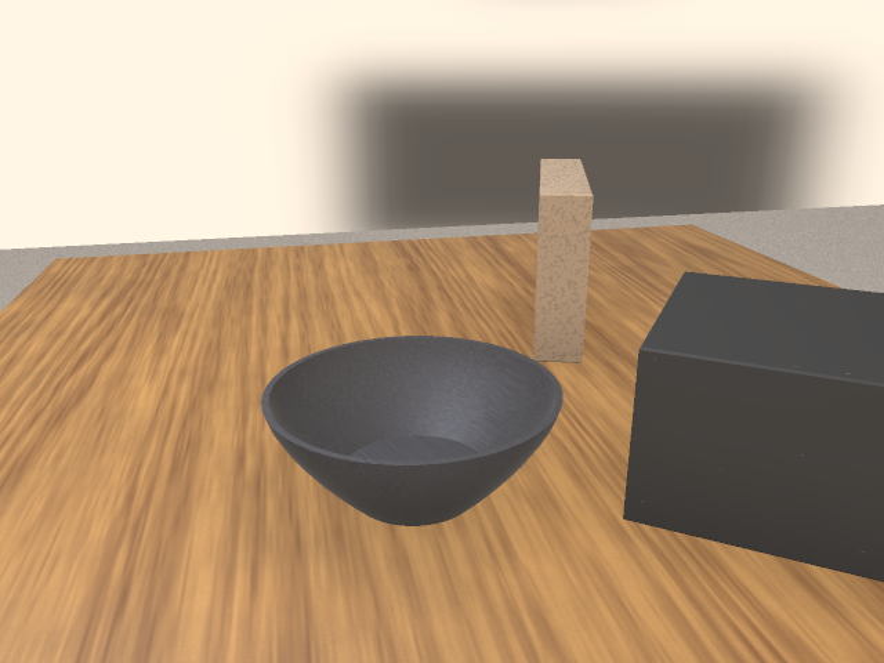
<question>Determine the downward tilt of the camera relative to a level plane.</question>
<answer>21°</answer>
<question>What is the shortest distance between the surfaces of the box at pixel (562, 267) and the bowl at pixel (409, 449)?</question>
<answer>8 cm</answer>
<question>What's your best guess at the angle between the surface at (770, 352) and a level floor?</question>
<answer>0°</answer>
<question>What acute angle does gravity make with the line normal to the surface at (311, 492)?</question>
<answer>0°</answer>
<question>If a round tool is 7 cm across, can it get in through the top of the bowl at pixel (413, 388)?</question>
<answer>yes</answer>
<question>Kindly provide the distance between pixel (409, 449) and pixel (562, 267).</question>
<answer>14 cm</answer>
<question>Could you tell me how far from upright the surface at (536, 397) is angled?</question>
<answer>28°</answer>
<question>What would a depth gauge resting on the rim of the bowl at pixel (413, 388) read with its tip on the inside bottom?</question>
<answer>3 cm</answer>
